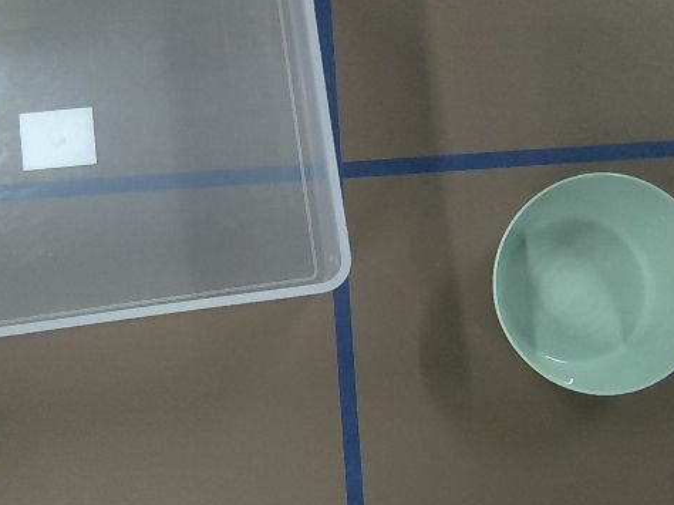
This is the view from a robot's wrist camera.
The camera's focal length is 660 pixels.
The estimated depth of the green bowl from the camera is 39.8 cm.
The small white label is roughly 4.4 cm across.
